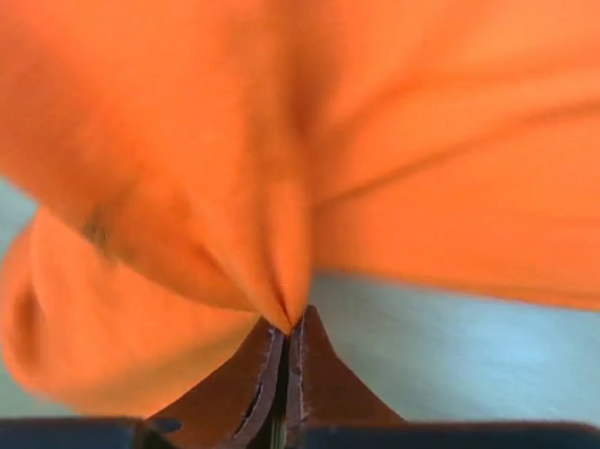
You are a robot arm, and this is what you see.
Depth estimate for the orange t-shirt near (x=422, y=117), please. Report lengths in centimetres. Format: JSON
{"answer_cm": 15.6}
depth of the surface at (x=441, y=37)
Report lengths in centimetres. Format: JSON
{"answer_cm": 15.3}
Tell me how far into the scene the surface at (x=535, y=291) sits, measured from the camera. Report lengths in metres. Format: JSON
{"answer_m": 0.164}
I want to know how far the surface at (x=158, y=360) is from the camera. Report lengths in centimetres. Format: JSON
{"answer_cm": 17.4}
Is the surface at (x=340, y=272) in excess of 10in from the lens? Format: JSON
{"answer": false}
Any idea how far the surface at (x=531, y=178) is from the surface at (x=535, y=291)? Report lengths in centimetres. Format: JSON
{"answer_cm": 3.4}
